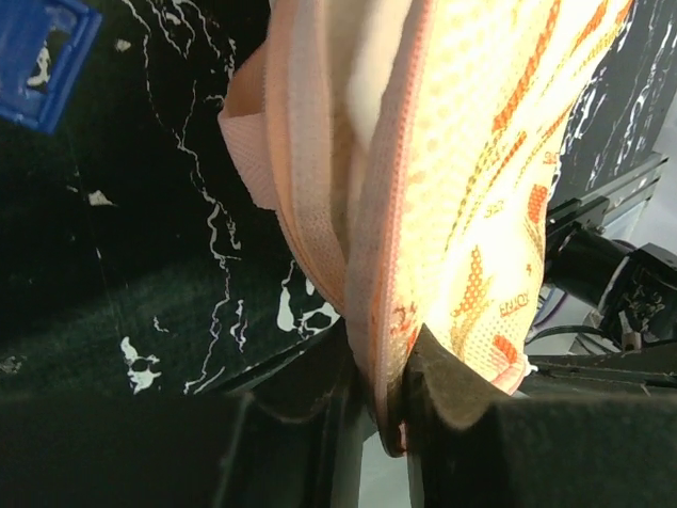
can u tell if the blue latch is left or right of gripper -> left
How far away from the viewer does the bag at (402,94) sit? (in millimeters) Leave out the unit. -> 81
